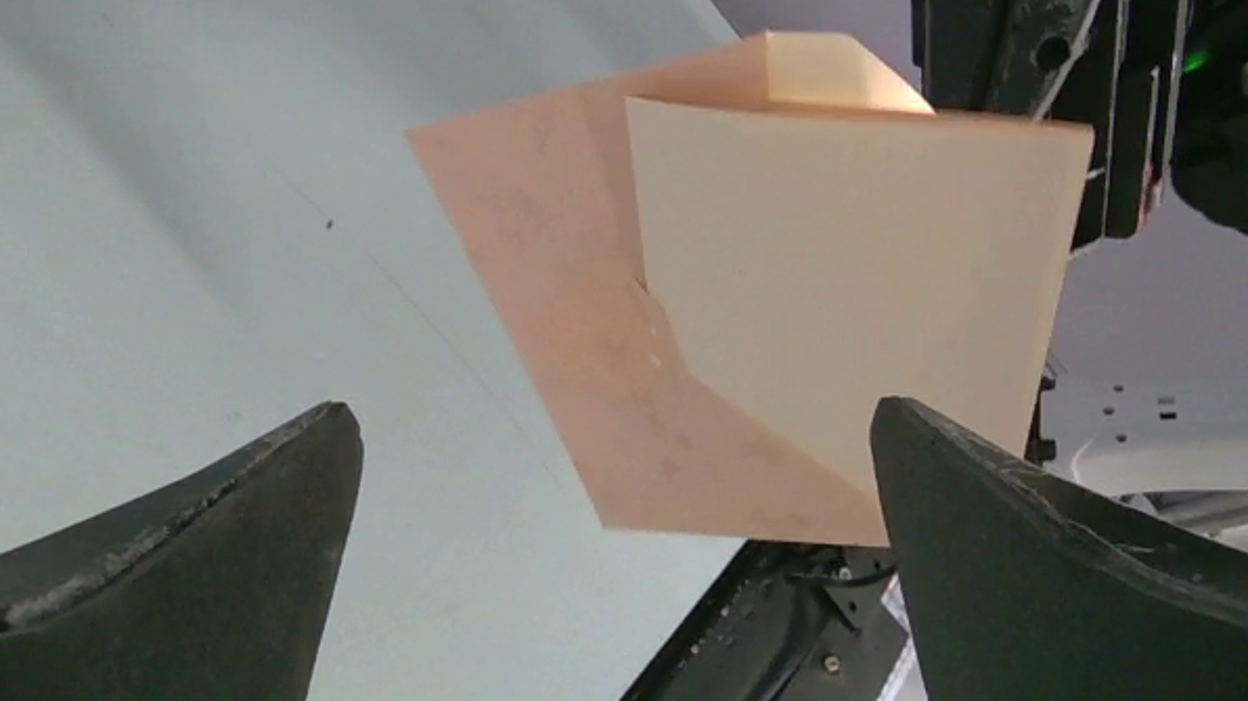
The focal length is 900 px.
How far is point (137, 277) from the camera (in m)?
0.446
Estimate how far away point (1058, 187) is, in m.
0.202
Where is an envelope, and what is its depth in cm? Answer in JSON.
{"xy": [767, 245], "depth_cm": 22.7}
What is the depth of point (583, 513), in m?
0.524
